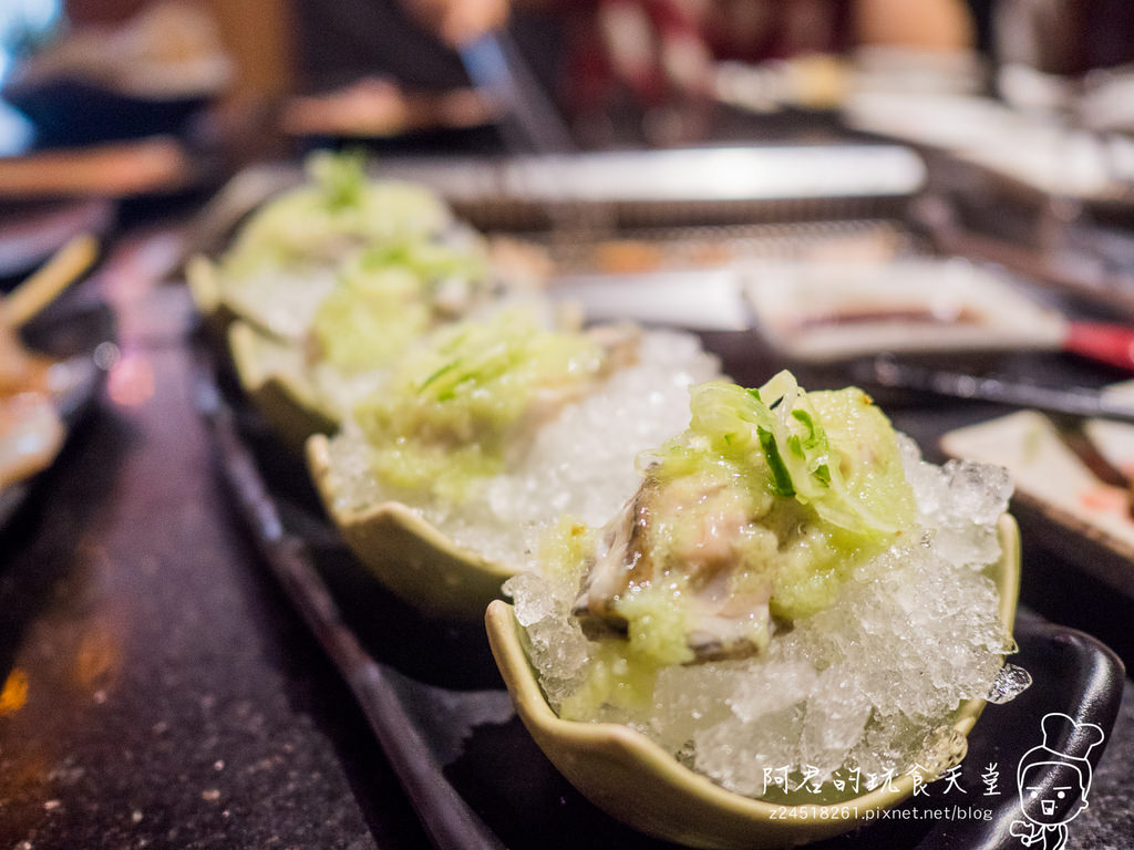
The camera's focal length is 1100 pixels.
Euclidean the shell-shaped serving dish seen at (x=410, y=550)–the oyster on ice seen at (x=750, y=519) (centimeters)	6.8
more distant of the shell-shaped serving dish seen at (x=410, y=550) / the metal utensil seen at (x=515, y=94)	metal utensil
the green garnish topping seen at (x=471, y=400) or the oyster on ice seen at (x=750, y=519) farther away	green garnish topping
camera range to the spot at pixel (x=967, y=287) (centimeters)	39.9
the spot at pixel (x=175, y=469) observed depth (centimeters)	32.1
estimated depth of the spot at pixel (x=836, y=721) (centimeters)	17.1
direct distance the green garnish topping seen at (x=471, y=400)–the spot at pixel (x=175, y=469) (centimeters)	13.5
